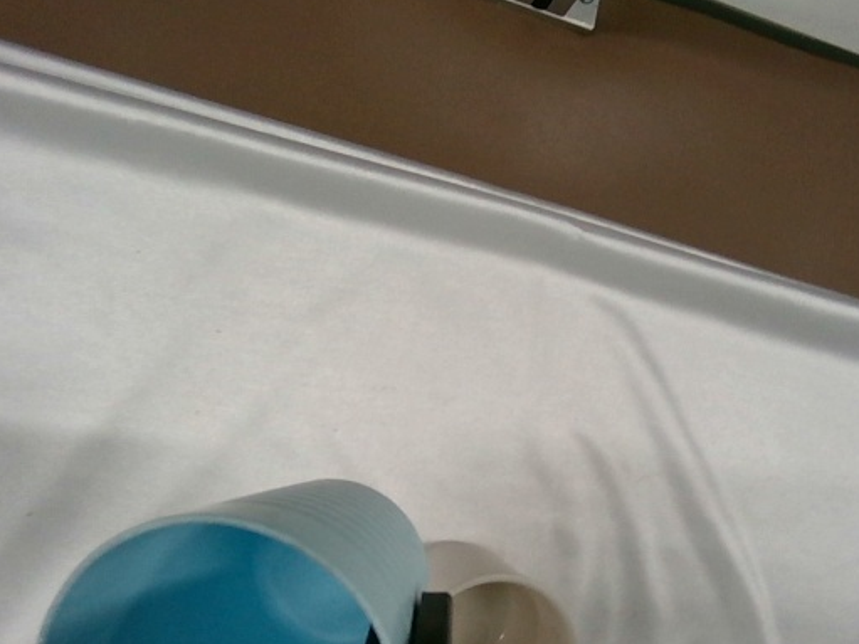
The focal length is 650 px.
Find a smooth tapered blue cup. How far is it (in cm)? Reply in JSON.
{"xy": [258, 587], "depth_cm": 20.0}
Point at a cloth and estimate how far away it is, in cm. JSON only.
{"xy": [187, 303], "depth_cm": 37.0}
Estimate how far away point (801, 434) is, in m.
0.47
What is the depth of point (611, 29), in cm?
42.7
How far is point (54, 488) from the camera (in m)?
0.36
